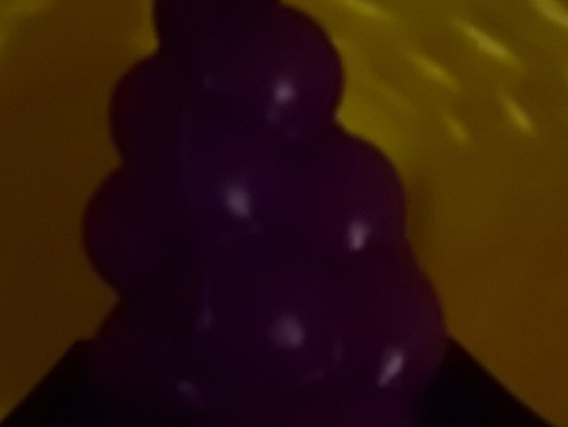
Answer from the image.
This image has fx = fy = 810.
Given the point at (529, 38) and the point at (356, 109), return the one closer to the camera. point at (529, 38)
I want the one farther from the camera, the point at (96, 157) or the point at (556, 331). point at (96, 157)
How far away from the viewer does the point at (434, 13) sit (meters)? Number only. 0.165
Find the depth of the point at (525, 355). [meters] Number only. 0.182
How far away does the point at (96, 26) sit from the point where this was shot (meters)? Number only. 0.184
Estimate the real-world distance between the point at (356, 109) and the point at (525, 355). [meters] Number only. 0.078
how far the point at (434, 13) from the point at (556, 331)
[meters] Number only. 0.075
